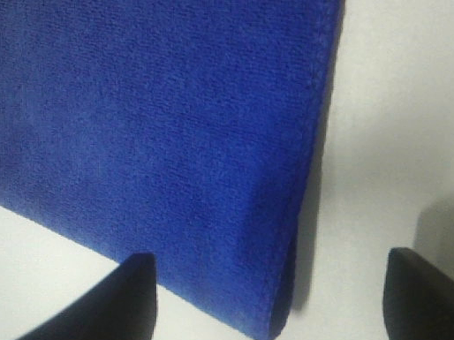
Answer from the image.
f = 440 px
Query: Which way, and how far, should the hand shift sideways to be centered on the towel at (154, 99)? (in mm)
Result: Something like 40 mm to the left.
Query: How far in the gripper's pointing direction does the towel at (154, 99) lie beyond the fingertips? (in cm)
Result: About 5.9 cm, forward only.
